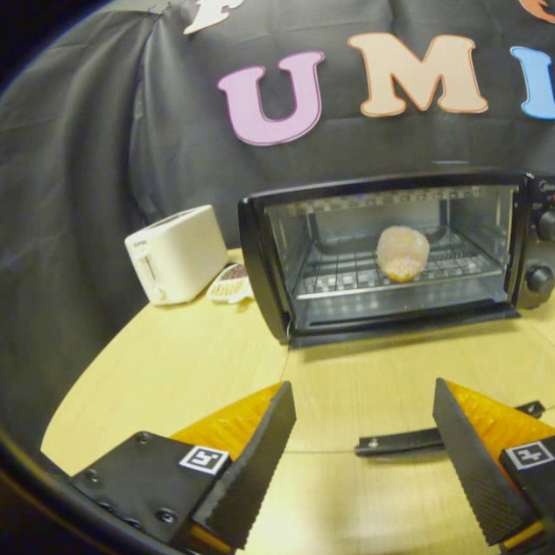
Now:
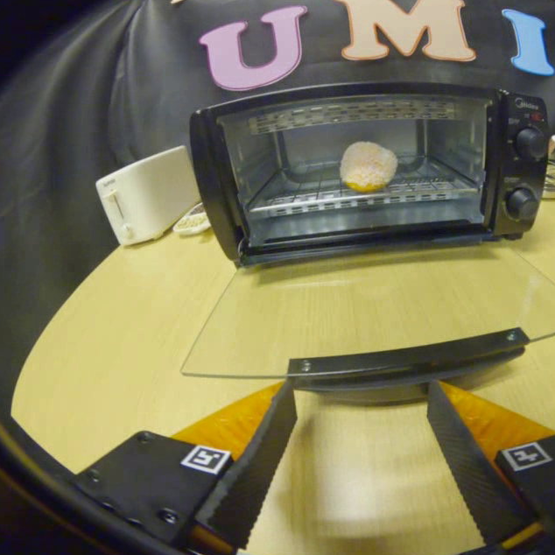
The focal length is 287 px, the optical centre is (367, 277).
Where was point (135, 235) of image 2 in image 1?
[167, 296]
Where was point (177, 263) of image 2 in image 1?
[214, 330]
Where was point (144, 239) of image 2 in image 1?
[177, 301]
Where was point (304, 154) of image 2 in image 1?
[333, 226]
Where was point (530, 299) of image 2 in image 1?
[548, 370]
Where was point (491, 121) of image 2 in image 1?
[517, 206]
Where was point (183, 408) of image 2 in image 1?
hidden
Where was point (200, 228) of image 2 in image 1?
[236, 297]
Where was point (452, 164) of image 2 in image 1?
[475, 240]
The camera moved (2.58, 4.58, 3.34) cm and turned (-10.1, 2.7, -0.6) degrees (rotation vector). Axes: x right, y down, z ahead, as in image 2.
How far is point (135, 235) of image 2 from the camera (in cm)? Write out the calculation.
Same point in image 1: (167, 296)
Lens distortion: too large to triangulate
Depth: about 38.9 cm
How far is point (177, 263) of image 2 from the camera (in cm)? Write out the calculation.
Same point in image 1: (214, 330)
Lens distortion: too large to triangulate
Depth: about 33.3 cm
